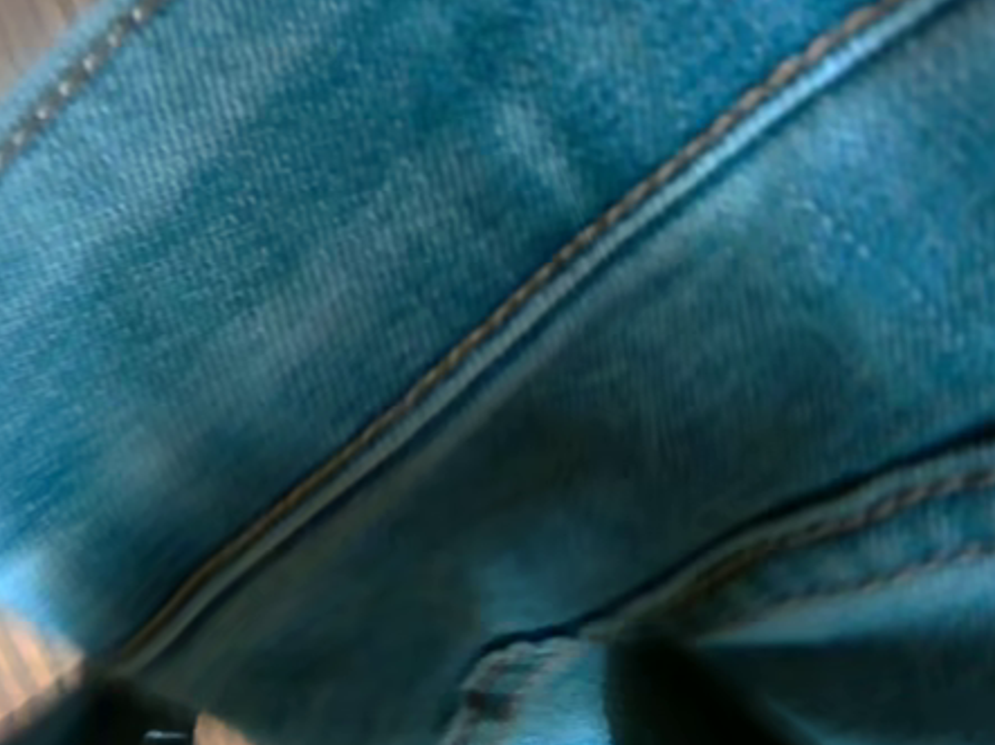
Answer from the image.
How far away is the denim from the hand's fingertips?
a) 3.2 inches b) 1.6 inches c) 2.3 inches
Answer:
b
